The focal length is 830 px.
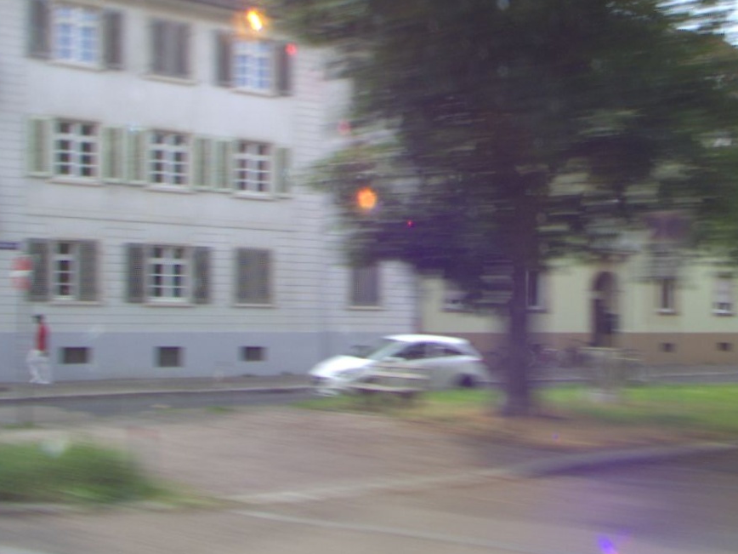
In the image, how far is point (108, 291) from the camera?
2540cm

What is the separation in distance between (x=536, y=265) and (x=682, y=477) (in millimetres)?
4280

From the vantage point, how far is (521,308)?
1204cm

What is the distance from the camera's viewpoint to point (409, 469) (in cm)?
944

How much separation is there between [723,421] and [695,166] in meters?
3.93

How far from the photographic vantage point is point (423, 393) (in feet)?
52.2

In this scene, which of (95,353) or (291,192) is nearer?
(95,353)

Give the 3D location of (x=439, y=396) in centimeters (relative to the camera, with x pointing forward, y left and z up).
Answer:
(1582, -135, -219)

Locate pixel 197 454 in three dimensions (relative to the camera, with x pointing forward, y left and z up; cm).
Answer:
(1033, 204, -206)

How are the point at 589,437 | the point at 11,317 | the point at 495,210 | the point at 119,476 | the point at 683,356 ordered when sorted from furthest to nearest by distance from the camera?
the point at 683,356, the point at 11,317, the point at 495,210, the point at 589,437, the point at 119,476

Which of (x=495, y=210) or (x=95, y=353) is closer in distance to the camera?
(x=495, y=210)

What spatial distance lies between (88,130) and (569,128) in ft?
73.6

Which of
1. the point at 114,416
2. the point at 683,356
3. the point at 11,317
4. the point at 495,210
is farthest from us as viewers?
the point at 683,356

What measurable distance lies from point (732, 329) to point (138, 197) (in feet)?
84.6

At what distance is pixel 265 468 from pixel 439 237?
4.18 meters

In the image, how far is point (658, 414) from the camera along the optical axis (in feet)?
41.0

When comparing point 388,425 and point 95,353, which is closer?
point 388,425

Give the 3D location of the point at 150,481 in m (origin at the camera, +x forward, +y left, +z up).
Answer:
(8.32, 2.08, -1.90)

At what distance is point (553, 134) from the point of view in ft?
34.7

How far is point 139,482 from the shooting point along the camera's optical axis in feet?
26.9

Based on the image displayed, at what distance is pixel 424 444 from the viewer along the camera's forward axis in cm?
1081

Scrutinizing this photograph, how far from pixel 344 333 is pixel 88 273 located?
8107 millimetres

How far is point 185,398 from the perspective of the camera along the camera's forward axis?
19.4m
